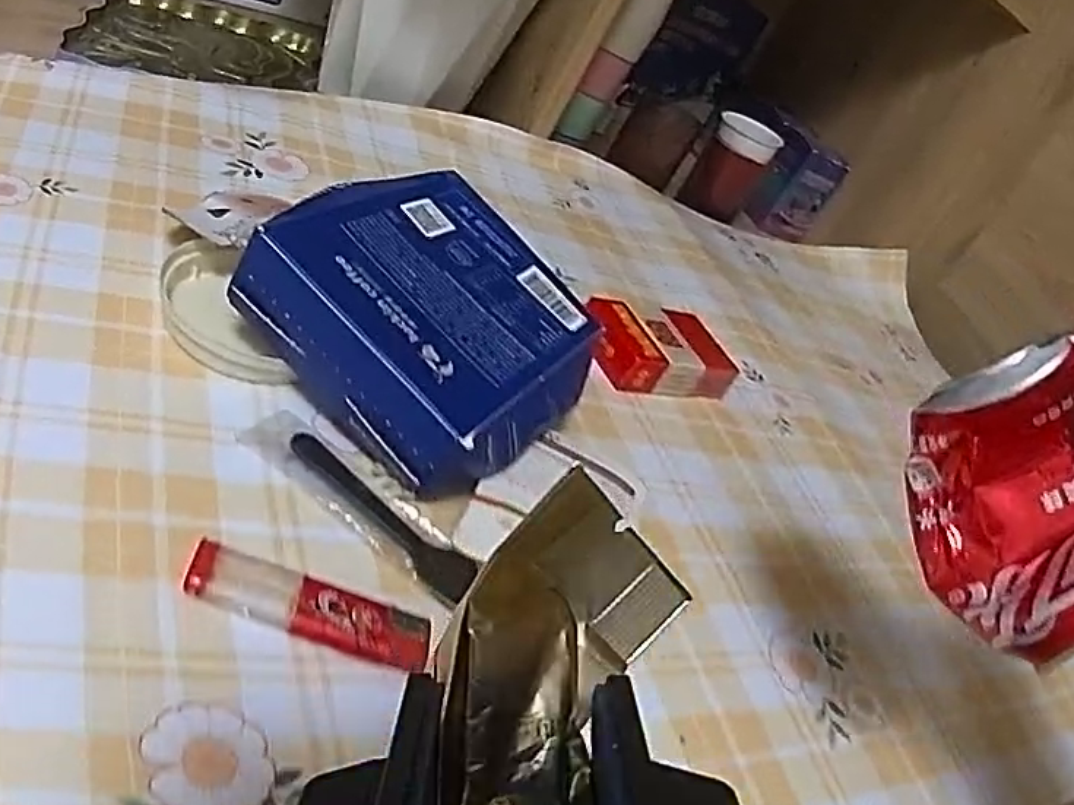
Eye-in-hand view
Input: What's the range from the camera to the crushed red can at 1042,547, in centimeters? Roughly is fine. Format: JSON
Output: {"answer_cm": 25}
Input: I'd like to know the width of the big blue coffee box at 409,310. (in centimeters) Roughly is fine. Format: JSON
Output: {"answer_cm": 14}
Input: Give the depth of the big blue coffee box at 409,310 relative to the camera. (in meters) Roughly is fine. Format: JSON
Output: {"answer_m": 0.35}
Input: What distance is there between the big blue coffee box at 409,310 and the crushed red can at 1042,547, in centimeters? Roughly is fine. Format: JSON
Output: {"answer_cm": 25}
